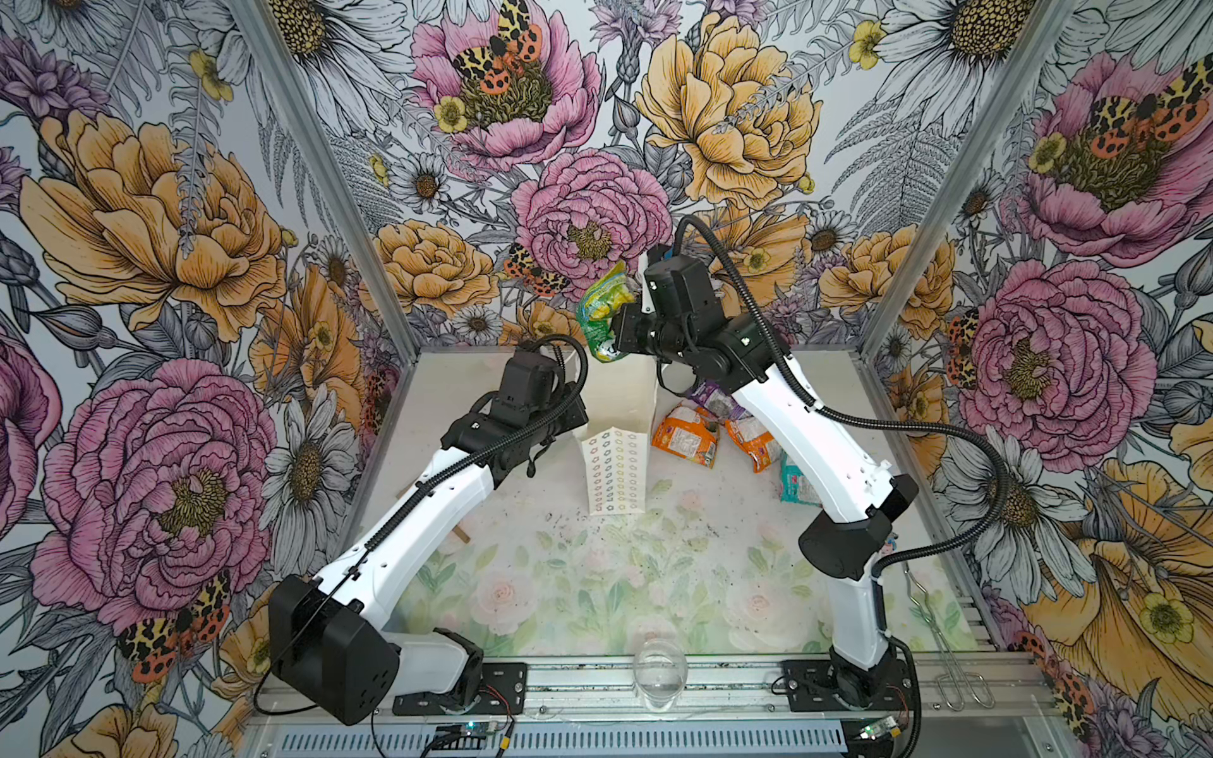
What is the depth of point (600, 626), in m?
0.82
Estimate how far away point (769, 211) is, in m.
1.00
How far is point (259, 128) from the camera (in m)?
0.75
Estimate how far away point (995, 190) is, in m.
0.86
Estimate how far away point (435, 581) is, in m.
0.87
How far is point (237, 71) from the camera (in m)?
0.71
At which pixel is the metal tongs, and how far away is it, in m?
(949, 686), 0.764 m
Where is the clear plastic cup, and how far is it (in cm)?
(661, 667), 78.6 cm
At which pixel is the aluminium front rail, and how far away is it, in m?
(945, 683), 0.772 m
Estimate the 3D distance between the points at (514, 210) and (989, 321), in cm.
93.1
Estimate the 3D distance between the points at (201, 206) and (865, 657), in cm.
106.9
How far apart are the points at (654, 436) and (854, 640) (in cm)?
52.3
